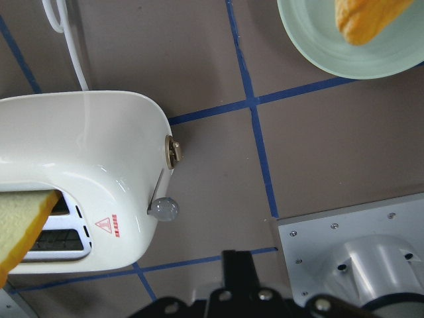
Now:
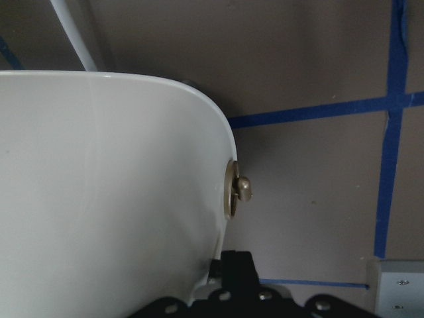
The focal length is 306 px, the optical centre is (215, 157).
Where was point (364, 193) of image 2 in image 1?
[252, 164]
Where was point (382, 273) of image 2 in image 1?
[279, 228]
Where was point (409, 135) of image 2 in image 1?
[264, 121]
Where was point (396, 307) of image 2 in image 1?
[297, 261]
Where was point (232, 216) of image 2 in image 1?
[172, 166]
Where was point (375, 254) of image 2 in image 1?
[272, 214]
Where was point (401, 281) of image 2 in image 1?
[292, 233]
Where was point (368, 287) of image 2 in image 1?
[277, 250]
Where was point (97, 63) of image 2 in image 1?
[89, 87]
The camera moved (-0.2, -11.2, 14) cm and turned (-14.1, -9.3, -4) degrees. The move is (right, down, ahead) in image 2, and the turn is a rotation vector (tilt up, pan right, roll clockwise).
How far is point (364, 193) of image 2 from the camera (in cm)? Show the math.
In image 1: (252, 164)
Lens distortion: small
Corrected for the turn = (252, 164) rotated by (14.1, 9.3, 4) degrees = (308, 91)
Disparity in y = 91 - 193 = -102 px
Pixels from centre = 91 - 157 = -66 px
Depth = (focal length * move down - pixels from centre * move ahead) / disparity = (306 * (-11.2) - (-66) * 14) / (-102) = (-3427.2 - (-924)) / (-102) = -2503.2 / (-102) = 24.5 cm
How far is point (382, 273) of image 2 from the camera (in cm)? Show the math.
In image 1: (279, 228)
Lens distortion: small
Corrected for the turn = (279, 228) rotated by (14.1, 9.3, 4) degrees = (328, 159)
Disparity in y = 159 - 273 = -114 px
Pixels from centre = 159 - 157 = 2 px
Depth = (focal length * move down - pixels from centre * move ahead) / disparity = (306 * (-11.2) - 2 * 14) / (-114) = (-3427.2 - 28) / (-114) = -3455.2 / (-114) = 30.3 cm
